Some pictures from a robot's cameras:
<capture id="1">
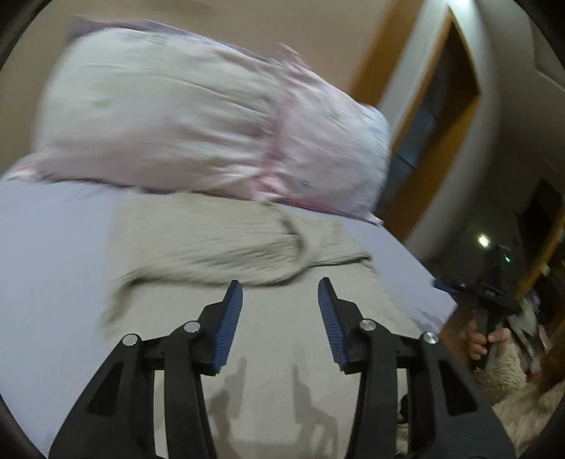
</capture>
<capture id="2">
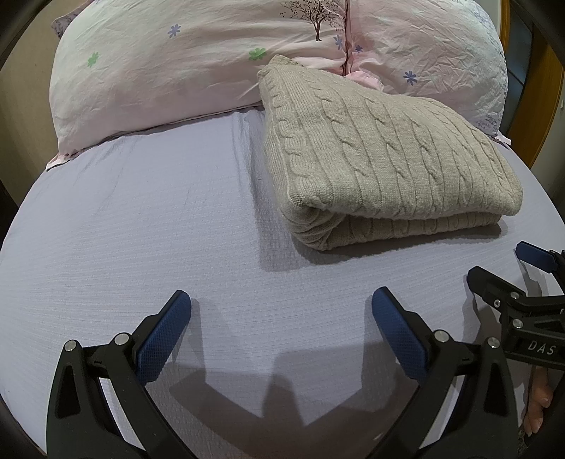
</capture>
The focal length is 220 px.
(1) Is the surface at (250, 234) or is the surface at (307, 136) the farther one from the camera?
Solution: surface at (250, 234)
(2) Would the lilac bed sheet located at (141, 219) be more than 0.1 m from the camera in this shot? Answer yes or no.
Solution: yes
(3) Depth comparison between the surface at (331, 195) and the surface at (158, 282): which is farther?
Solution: surface at (158, 282)
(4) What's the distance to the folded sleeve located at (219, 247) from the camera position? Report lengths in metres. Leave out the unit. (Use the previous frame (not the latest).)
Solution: 0.291
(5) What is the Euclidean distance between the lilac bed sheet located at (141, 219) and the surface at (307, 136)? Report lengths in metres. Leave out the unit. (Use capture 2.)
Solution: 0.128
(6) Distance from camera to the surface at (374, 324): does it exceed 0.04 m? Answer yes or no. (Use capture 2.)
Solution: yes
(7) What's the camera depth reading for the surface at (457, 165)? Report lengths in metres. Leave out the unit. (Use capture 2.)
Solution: 0.102
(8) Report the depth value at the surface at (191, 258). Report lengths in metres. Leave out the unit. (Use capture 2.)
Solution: 0.122
